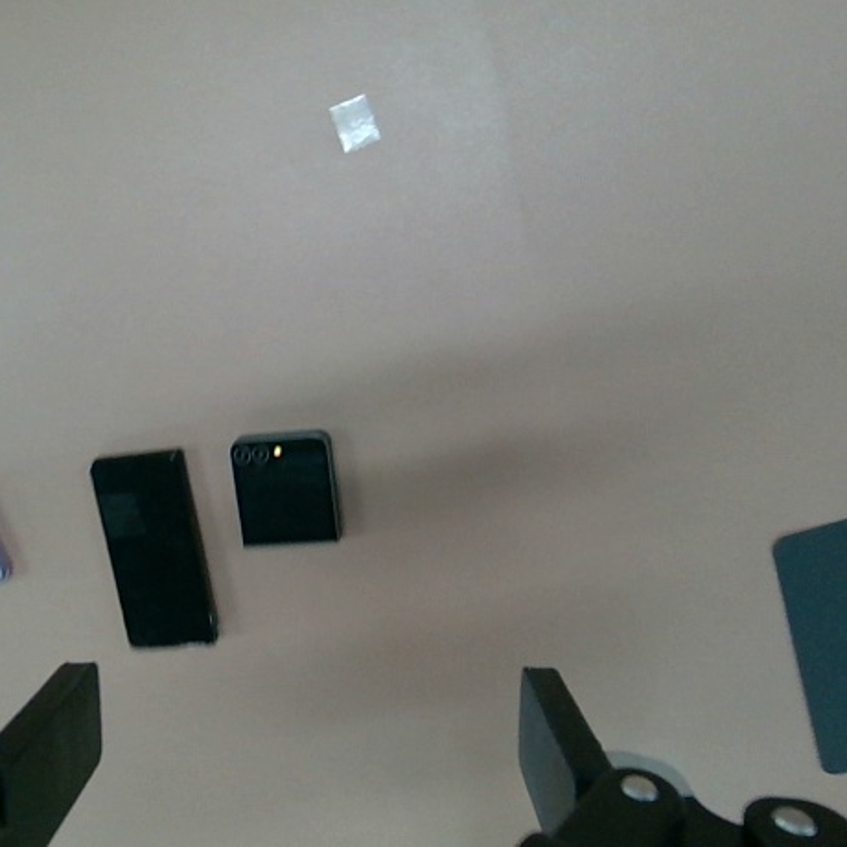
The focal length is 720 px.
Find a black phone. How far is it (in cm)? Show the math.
Location: (140, 488)
Edges: (112, 559), (200, 541)
Apparent span = √((200 - 112)² + (559 - 541)²) = 90 px
Physical span ≈ 7.2 cm
Distance = focal length × physical span / apparent span = 720 × 7.2 / 90 = 57.6 cm
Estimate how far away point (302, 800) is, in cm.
59.7
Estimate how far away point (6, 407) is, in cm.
53.1
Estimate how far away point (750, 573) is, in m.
0.513
